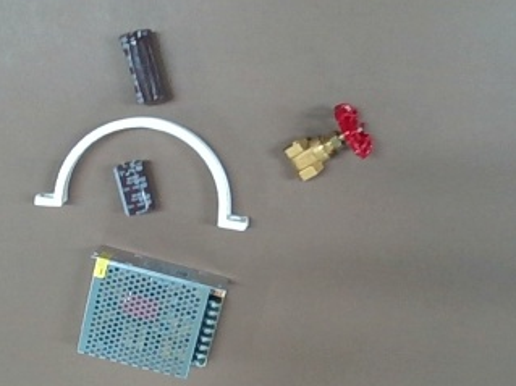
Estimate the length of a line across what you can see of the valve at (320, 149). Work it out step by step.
Real span ≈ 6.9 cm
Opposite edges: (294, 166), (361, 125)
Span in the image = √((361 - 294)² + (166 - 125)²) = 79 px
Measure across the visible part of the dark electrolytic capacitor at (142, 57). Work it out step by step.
Real span ≈ 6.4 cm
Opposite edges: (135, 30), (155, 102)
Span in the image = √((155 - 135)² + (102 - 30)²) = 75 px
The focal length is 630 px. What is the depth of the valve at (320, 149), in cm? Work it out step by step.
Distance = focal length × real span / span in the image = 630 × 6.9 / 79 = 55.0 cm
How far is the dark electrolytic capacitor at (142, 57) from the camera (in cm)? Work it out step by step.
Distance = focal length × real span / span in the image = 630 × 6.4 / 75 = 53.8 cm
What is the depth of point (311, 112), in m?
0.577
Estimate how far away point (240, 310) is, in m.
0.626
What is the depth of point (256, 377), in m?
0.642
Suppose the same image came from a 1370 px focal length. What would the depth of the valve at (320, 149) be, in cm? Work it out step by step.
Distance = focal length × real span / span in the image = 1370 × 6.9 / 79 = 119.7 cm
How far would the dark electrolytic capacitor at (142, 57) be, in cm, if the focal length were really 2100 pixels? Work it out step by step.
Distance = focal length × real span / span in the image = 2100 × 6.4 / 75 = 179.2 cm
